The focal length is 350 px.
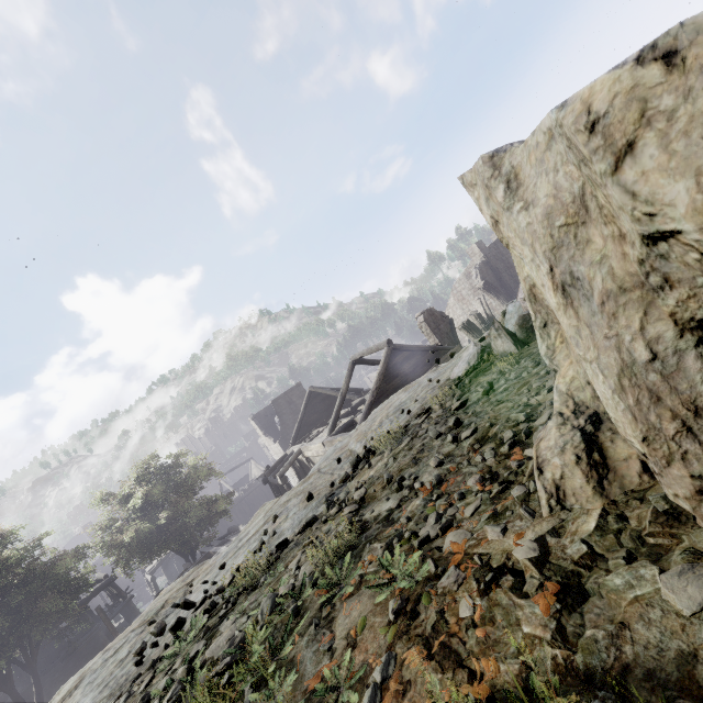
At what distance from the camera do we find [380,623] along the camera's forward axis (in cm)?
153

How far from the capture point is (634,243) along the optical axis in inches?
33.4

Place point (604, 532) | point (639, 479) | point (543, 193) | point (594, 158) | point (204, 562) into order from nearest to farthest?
point (594, 158)
point (543, 193)
point (604, 532)
point (639, 479)
point (204, 562)

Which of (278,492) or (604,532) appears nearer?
(604,532)

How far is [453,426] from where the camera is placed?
2.99 m

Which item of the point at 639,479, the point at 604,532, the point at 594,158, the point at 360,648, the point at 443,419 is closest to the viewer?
the point at 594,158

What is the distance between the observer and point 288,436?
125ft

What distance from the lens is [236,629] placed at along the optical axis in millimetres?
2307

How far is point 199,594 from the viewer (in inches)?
160

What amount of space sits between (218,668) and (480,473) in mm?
1749

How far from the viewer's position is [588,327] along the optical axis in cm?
113

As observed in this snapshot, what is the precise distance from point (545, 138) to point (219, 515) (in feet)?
98.5

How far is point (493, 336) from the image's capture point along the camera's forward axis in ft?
14.0

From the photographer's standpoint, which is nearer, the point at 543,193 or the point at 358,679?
the point at 543,193

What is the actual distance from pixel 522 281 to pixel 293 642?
7.10 ft

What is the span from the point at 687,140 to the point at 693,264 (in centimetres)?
25

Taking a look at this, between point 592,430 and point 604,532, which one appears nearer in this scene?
point 604,532

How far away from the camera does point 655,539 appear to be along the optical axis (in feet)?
3.61

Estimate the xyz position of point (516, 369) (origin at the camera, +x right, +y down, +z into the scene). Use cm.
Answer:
(164, 18, 348)

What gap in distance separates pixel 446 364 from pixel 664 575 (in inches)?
216

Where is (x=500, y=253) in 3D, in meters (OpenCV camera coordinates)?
(15.35, -10.14, 36.25)

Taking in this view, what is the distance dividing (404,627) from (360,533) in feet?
3.35

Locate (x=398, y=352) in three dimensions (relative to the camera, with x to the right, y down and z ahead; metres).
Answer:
(2.55, 0.03, 19.22)
